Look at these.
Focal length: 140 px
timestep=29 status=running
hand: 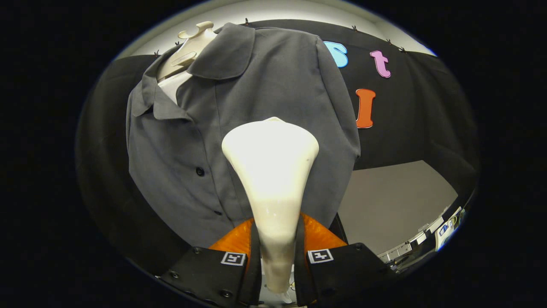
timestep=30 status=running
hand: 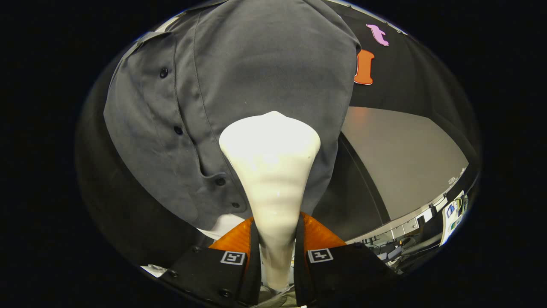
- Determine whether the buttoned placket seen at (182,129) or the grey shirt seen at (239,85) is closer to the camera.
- the grey shirt
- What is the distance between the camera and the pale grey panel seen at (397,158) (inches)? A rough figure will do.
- 7 inches
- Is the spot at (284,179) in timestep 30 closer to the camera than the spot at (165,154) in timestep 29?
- yes
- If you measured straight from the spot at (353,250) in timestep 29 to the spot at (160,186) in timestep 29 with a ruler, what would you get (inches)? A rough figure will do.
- 13 inches
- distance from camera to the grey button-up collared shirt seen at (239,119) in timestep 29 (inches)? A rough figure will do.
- 7 inches
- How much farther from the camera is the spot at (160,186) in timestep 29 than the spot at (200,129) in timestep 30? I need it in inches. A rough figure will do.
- 2 inches
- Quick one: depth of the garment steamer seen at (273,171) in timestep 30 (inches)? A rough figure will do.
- 5 inches
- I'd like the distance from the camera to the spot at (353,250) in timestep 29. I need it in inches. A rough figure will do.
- 2 inches
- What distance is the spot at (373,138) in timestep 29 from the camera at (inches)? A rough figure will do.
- 37 inches
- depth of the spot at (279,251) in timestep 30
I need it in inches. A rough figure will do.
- 4 inches
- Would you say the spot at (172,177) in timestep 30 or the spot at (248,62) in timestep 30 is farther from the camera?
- the spot at (172,177) in timestep 30
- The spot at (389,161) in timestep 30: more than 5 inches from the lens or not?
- yes
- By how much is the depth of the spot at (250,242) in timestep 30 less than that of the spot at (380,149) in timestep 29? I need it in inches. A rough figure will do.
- 34 inches
